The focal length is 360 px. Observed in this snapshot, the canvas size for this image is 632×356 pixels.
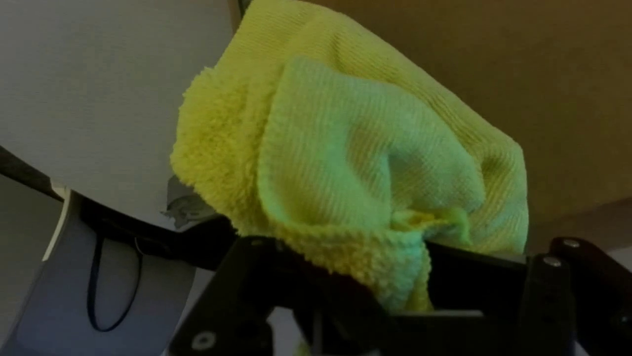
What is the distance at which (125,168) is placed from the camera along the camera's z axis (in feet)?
1.967

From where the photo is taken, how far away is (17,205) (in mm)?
824

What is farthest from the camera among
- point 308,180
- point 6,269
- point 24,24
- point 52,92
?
point 6,269

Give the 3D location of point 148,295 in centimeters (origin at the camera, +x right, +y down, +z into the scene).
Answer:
(-50.8, 34.6, 108.5)

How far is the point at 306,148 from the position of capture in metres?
0.108

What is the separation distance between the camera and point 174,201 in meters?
0.600

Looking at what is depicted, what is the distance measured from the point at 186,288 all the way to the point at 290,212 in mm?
1229

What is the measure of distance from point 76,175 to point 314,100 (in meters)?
0.644

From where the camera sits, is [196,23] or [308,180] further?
[196,23]

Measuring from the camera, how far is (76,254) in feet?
2.830

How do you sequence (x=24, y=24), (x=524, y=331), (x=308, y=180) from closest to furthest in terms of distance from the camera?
1. (x=524, y=331)
2. (x=308, y=180)
3. (x=24, y=24)

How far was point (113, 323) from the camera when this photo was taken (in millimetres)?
983

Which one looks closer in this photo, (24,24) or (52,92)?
(24,24)

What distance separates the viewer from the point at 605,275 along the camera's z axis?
10.9cm

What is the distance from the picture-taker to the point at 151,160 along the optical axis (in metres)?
0.581

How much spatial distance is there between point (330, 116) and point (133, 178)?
23.91 inches

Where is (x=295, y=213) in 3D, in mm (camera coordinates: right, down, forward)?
(-7, 10, 109)

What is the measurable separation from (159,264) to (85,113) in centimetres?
74.8

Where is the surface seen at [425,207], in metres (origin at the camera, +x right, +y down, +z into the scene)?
(0.037, 0.010, 0.126)

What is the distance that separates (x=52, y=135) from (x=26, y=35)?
0.605 feet

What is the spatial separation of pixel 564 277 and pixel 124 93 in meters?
0.485

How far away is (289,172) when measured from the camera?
10.8 cm

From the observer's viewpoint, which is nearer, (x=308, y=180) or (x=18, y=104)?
(x=308, y=180)
